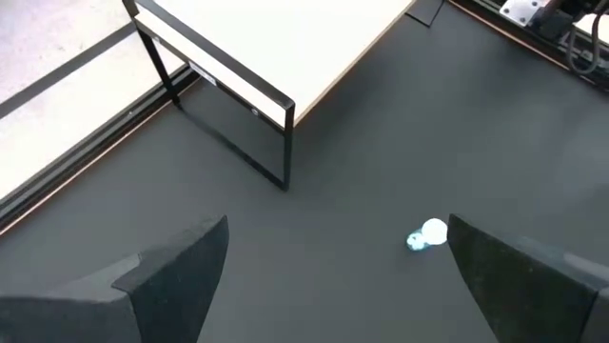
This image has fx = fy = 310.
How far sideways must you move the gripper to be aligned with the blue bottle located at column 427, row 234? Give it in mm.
Close to 117 mm to the right.
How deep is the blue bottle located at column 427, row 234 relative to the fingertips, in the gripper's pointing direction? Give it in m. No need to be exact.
The blue bottle located at column 427, row 234: 0.19 m.
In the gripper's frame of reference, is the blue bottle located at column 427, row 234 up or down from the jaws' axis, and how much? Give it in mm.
Move 116 mm down.
